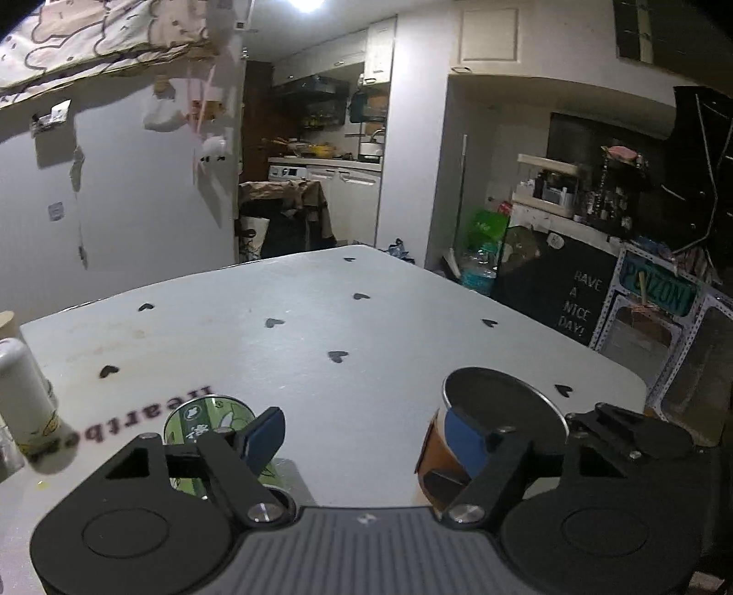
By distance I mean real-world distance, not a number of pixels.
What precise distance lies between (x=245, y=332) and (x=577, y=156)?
1.867 meters

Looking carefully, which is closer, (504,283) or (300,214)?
(300,214)

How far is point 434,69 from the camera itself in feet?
4.596

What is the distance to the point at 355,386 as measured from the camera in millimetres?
355

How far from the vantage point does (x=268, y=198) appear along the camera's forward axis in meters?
1.274

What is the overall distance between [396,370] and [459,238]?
1.745m

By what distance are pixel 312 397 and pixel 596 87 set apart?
1584 mm

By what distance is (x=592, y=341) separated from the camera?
127.9 centimetres

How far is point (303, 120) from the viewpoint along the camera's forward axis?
305.4cm

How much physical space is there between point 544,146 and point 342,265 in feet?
5.552

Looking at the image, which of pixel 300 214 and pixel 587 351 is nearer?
pixel 587 351

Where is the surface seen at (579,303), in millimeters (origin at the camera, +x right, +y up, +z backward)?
(979, 135, -1337)

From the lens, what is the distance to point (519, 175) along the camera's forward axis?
4.722 feet

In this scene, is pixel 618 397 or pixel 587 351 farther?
pixel 587 351

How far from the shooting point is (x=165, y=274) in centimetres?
106.2

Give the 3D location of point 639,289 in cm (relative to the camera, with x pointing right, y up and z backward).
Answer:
(112.0, 17.9, -105.3)

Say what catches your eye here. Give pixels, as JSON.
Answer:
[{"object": "green printed cup", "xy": [206, 417]}, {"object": "white rounded bottle", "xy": [23, 398]}]

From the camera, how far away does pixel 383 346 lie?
0.426 metres
